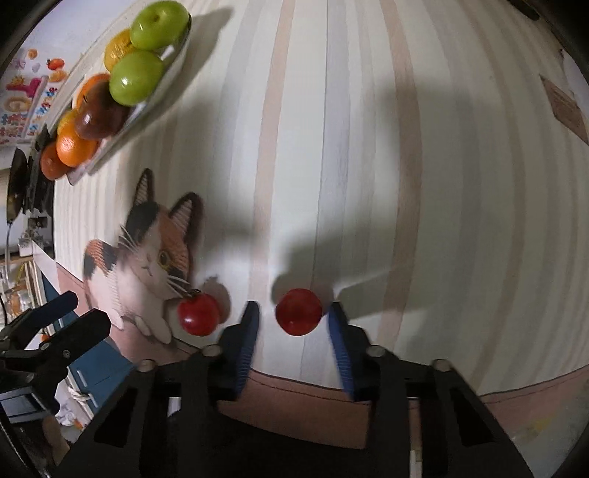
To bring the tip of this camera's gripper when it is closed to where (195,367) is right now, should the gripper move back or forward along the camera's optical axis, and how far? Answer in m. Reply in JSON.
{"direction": "back", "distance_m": 0.062}

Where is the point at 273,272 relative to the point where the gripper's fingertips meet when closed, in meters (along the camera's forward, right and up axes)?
(0.010, -0.013, 0.023)

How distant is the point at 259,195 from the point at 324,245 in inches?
1.95

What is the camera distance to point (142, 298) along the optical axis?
0.185 meters

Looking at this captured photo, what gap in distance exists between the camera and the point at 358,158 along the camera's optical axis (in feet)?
0.382

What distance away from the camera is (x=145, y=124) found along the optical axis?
16.3 centimetres

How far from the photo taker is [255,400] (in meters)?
0.159

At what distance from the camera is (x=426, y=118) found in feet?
0.328

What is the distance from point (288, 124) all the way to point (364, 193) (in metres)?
0.063

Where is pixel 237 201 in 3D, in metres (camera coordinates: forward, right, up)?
(0.141, -0.036, 0.031)

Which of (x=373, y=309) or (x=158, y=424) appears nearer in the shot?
(x=158, y=424)

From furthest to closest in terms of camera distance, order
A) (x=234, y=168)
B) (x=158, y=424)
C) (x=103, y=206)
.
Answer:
(x=103, y=206), (x=234, y=168), (x=158, y=424)

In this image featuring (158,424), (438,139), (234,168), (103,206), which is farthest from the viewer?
(103,206)

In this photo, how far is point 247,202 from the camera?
0.457ft

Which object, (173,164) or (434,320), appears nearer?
(434,320)

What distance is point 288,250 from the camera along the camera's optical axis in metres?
0.135

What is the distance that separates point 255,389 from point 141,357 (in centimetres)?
15.9

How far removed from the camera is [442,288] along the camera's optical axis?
0.361 ft

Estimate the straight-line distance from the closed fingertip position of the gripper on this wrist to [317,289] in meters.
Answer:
0.019

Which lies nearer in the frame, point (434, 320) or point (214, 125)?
point (434, 320)

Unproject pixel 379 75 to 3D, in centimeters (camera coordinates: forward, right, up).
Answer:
(10.4, 5.4, 10.9)

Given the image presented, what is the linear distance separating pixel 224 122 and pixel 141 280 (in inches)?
6.26

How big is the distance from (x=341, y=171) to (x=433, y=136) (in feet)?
0.201

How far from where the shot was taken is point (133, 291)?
190 millimetres

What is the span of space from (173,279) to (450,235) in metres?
0.198

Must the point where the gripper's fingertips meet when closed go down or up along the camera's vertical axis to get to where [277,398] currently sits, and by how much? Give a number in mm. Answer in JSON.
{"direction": "down", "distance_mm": 81}

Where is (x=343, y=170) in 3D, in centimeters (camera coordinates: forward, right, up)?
(12.0, 2.8, 4.4)
